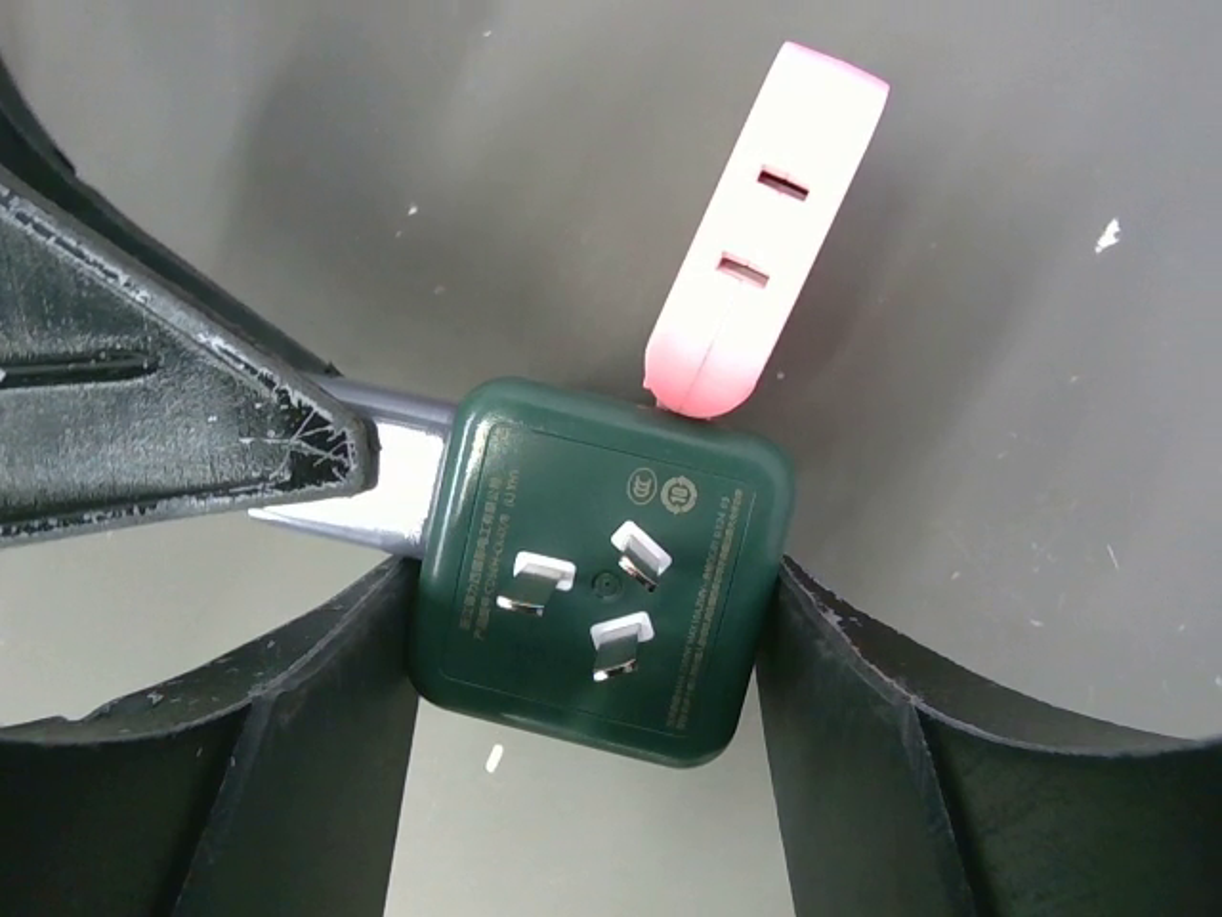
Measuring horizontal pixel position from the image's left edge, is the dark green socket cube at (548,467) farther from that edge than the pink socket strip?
No

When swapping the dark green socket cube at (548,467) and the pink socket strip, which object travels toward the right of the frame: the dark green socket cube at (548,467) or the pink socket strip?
The dark green socket cube

